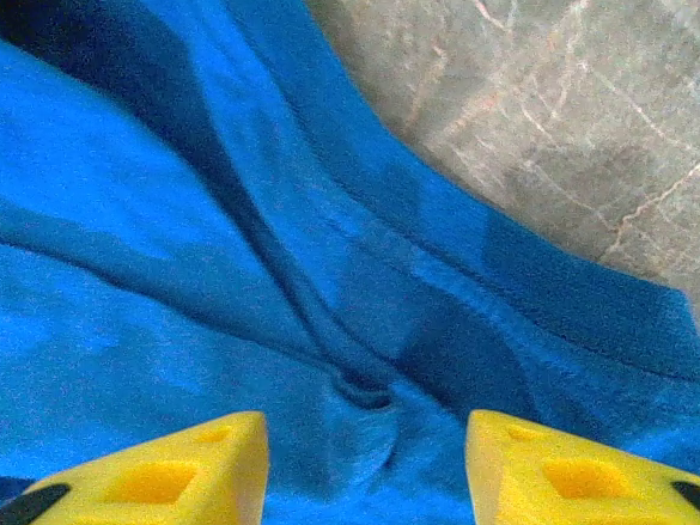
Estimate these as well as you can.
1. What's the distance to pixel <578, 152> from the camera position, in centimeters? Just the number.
9.5
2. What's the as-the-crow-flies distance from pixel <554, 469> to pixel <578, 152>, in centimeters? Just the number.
6.2
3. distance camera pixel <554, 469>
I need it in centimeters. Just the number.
7.0
